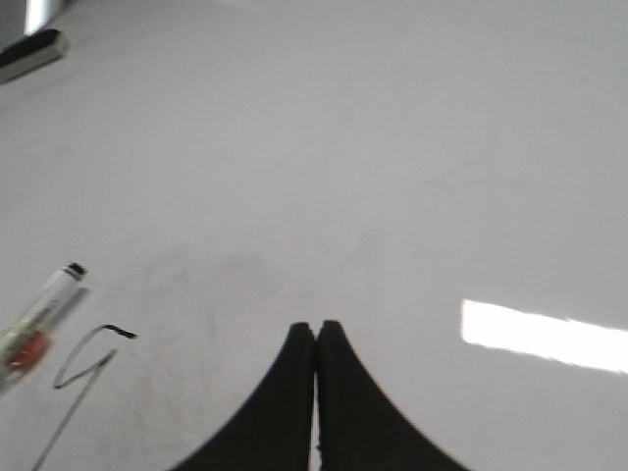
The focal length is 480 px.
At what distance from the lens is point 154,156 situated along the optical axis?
46.2 cm

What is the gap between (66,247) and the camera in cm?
41.6

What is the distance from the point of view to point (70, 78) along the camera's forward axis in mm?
649

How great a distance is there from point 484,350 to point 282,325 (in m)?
0.119

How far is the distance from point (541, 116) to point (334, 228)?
0.168 m

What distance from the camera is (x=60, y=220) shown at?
444 millimetres

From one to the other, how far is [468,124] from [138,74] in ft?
1.376

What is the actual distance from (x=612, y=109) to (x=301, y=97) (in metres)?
0.253

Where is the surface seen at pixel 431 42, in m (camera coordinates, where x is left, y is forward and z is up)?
(-0.106, 0.450, 0.170)

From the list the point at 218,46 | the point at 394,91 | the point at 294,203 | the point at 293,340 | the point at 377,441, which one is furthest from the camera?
the point at 218,46

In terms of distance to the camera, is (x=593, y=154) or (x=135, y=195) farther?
(x=135, y=195)

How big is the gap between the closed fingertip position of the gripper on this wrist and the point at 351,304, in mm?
177

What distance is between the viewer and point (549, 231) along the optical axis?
0.926 ft

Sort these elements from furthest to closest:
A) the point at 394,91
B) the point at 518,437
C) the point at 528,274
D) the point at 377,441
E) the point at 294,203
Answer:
the point at 394,91 > the point at 294,203 > the point at 528,274 > the point at 518,437 > the point at 377,441

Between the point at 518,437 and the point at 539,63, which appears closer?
the point at 518,437

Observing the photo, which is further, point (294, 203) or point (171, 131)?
point (171, 131)

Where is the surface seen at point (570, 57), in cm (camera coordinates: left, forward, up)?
(-19.7, 37.7, 13.1)

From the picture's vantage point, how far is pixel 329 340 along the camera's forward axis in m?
0.102

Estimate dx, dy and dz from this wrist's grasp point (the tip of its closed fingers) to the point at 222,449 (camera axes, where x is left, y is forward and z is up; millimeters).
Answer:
(14, -52, 1)

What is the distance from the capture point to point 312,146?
15.82 inches

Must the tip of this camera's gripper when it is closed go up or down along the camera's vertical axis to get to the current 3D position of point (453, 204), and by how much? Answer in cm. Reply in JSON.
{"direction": "up", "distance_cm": 4.5}

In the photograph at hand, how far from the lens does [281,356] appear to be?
9.2 cm

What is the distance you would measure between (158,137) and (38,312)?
0.680ft

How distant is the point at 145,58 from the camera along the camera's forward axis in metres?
0.618

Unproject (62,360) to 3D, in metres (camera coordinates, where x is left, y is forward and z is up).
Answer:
(0.177, 0.335, -0.094)

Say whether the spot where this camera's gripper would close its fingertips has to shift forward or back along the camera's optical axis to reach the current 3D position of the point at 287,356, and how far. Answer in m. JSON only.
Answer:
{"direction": "back", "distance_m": 0.023}

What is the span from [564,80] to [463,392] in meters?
0.251
